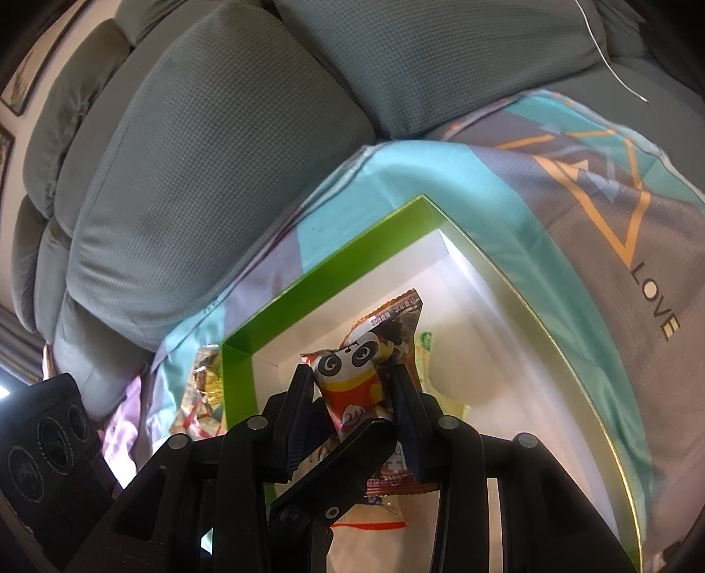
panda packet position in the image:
(353, 375)
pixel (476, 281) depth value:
17.9 cm
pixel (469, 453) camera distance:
6.3 cm
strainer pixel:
not in frame
